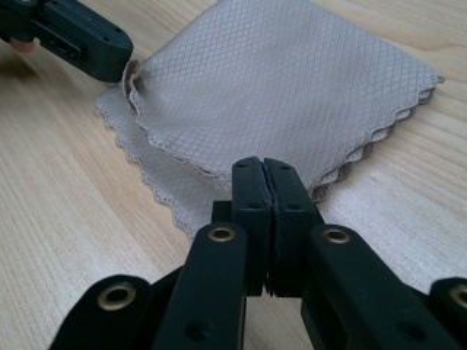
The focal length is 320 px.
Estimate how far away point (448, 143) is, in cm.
12.9
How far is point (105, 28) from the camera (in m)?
0.153
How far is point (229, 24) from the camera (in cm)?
16.9
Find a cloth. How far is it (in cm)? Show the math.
Position in the image: (275, 83)
Endpoints: (149, 185), (366, 32)
Size in the image = √((366 − 149)² + (185 − 32)²) = 266 px
Real size ≈ 12.7 cm
Depth = focal length × real size / size in the image = 320 × 12.7 / 266 = 15.3 cm
